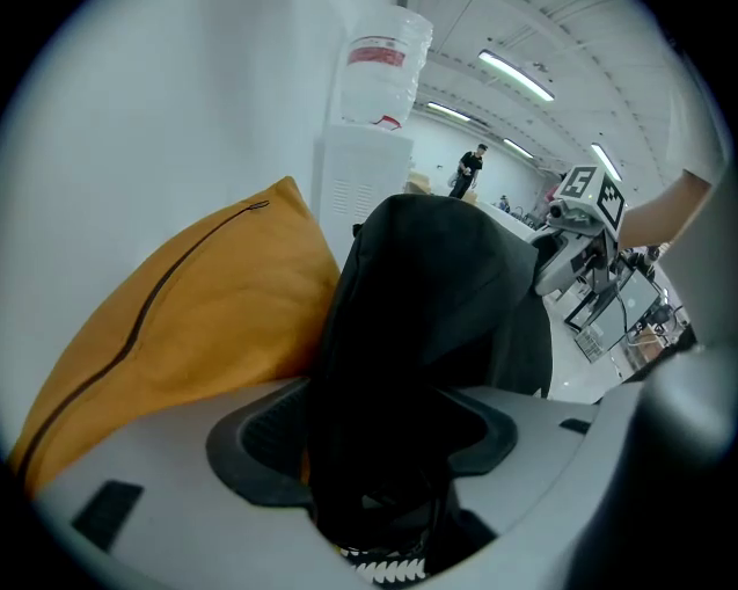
From where this photo was taken, how far away is the spot at pixel (461, 319)? I need it in centimeters.
Answer: 7.0 cm.
What's the camera depth reading for the spot at (428, 300)? I need it in centimeters.
Answer: 7.8 cm.
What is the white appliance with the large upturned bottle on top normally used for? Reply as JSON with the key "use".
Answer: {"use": "dispensing drinking water"}
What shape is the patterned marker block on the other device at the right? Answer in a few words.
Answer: Roughly a cube
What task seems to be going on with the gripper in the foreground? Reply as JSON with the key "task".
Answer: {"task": "gripping or handling a black fabric item, possibly a bag"}
